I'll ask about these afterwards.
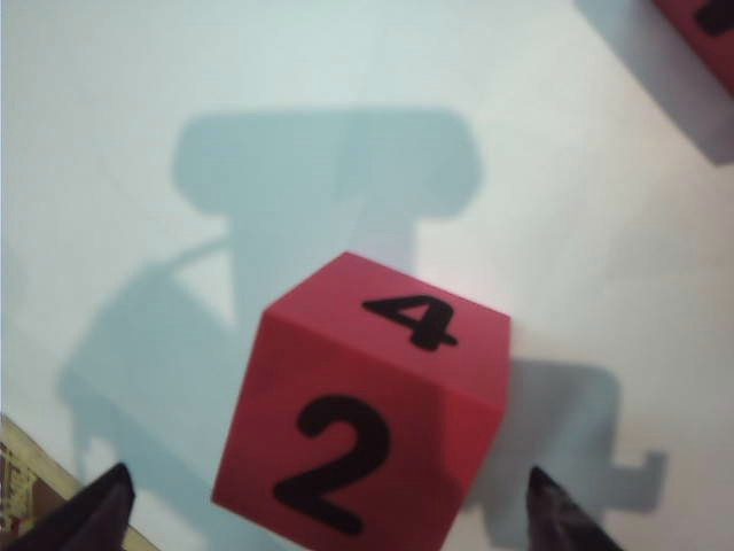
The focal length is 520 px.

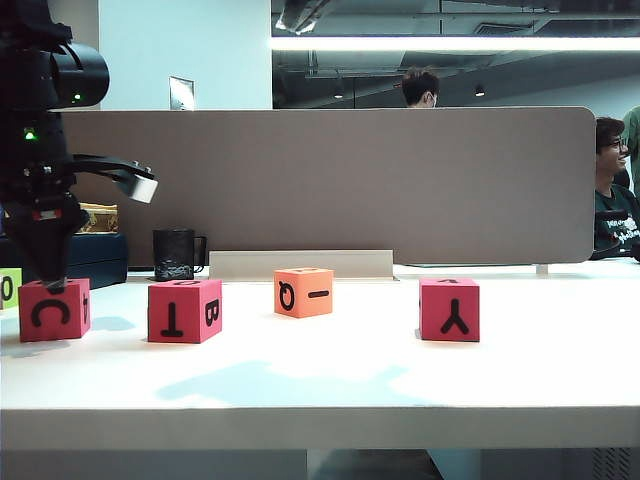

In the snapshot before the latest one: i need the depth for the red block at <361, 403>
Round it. about 10 cm
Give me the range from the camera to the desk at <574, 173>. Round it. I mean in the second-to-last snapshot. about 13 cm
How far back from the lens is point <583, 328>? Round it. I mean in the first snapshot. about 14 cm
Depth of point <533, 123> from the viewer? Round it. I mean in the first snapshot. about 13 cm
